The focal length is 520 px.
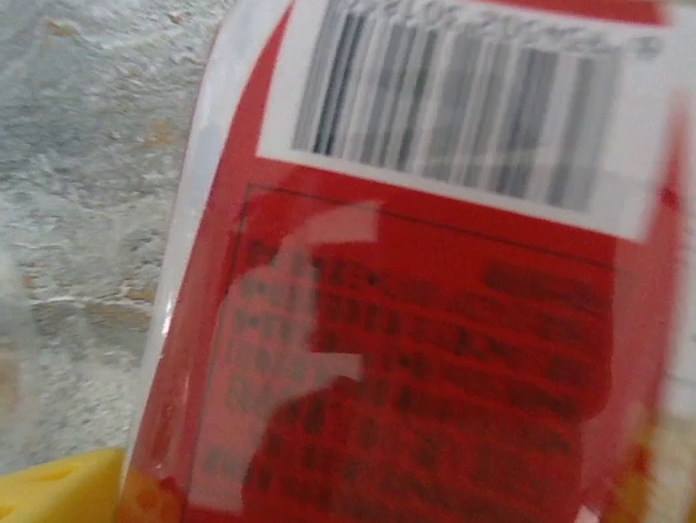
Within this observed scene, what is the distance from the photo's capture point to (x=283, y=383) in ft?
0.192

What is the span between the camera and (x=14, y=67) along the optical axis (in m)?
0.133

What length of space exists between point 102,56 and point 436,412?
0.393 ft

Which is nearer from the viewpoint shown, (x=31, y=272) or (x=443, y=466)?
(x=443, y=466)

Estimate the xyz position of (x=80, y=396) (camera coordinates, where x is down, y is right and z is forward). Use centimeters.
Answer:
(3.2, -6.2, 12.2)

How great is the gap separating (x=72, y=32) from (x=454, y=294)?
0.124 m

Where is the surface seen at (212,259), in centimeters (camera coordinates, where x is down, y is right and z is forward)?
(0.0, -1.6, 6.1)

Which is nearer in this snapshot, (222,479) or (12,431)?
(222,479)

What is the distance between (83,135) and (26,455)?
0.253ft

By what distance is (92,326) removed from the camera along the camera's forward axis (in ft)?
0.404

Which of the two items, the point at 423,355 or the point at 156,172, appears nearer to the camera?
the point at 423,355

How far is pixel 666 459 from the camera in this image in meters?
0.054

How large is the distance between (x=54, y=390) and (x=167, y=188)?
54mm

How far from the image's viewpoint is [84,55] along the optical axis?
0.424 ft

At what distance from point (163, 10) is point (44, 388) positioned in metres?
0.094

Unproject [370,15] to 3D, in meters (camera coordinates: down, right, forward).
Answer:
(-0.027, 0.003, 0.058)

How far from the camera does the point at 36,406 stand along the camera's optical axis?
0.408ft

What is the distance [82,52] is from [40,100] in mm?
16

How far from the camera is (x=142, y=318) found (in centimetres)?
12.1

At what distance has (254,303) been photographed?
0.059m

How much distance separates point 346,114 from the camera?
5.8 cm
